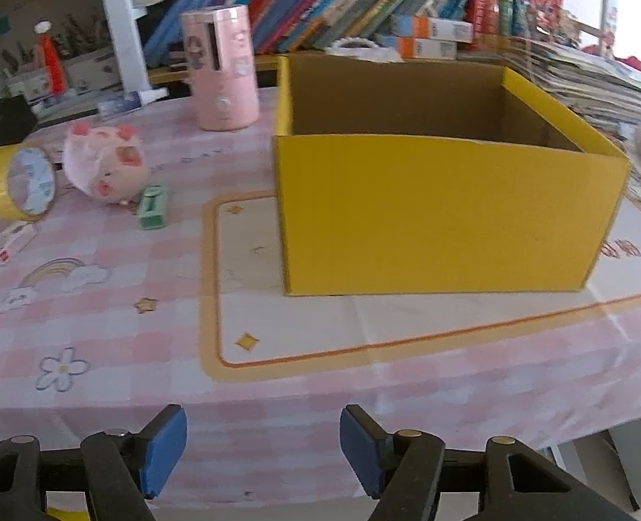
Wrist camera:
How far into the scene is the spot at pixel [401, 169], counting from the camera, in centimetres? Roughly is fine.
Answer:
24 cm
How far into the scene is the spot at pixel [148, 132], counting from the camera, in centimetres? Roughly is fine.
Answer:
55 cm
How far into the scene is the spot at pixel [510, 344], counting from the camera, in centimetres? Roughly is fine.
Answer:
27 cm
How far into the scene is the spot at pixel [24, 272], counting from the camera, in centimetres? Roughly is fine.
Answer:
32 cm
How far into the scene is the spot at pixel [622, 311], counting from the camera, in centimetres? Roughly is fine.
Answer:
29 cm
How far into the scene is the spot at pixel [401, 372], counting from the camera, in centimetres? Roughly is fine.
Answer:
25 cm
